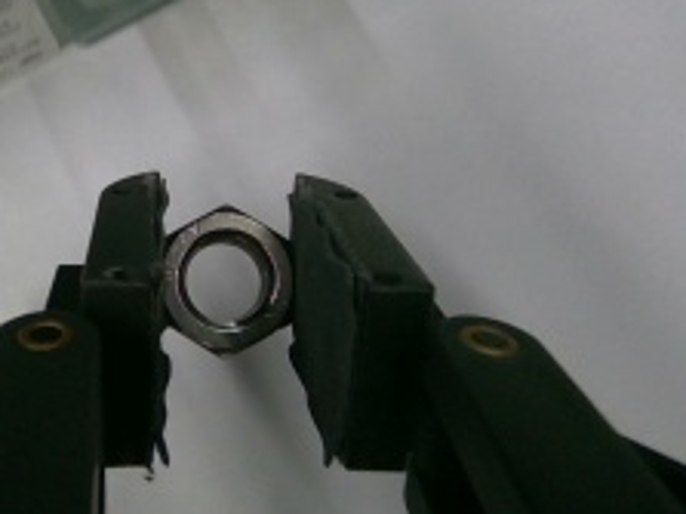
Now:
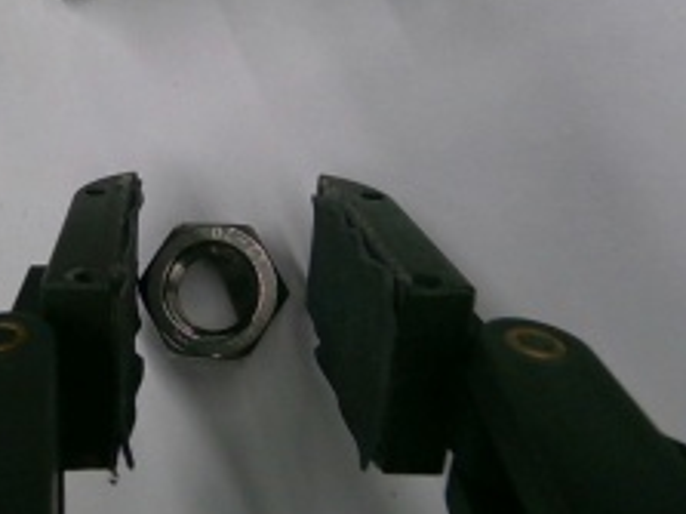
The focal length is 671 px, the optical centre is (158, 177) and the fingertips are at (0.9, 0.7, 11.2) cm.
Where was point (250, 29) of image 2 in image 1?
[70, 142]
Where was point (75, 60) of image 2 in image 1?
out of view
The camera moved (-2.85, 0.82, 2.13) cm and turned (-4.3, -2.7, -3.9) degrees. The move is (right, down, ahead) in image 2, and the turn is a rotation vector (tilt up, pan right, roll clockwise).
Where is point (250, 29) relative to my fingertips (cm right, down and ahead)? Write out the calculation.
Same point in image 1: (70, 142)
Lens distortion: small
Without the rotation = (70, 142) rotated by (4.3, 2.7, 3.9) degrees = (106, 87)
Shift in x = 106 - 250 = -144 px
Pixels from centre = 106 - 158 = -52 px
Depth = (focal length * move right - pixels from centre * move ahead) / shift = (671 * (-2.85) - (-52) * 2.13) / (-144) = (-1912.35 - (-110.76)) / (-144) = -1801.59 / (-144) = 12.5 cm
Right of the camera = (x - centre x) * depth / focal length = (250 - 158) * 12.5 / 671 = 1.7 cm
Down from the camera = (y - centre y) * depth / focal length = (29 - 177) * 12.5 / 671 = -2.8 cm
From the fingertips = (right, down, depth) - fingertips = (1.7, -2.8, 12.5) - (0.9, 0.7, 11.2) = (0.8, -3.5, 1.3) cm
If I closed now, would that point be between the fingertips? no
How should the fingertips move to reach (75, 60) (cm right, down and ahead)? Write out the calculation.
Same point in image 1: out of view, so can't triangulate
Estimated depth: about 13.0 cm
Right of the camera = (x - centre x) * depth / focal length = (75 - 158) * 13.0 / 671 = -1.6 cm
Down from the camera = (y - centre y) * depth / focal length = (60 - 177) * 13.0 / 671 = -2.3 cm
From the fingertips = (right, down, depth) - fingertips = (-1.6, -2.3, 13.0) - (0.9, 0.7, 11.2) = (-2.5, -3.0, 1.8) cm
If I closed now, would that point be between the fingertips? no
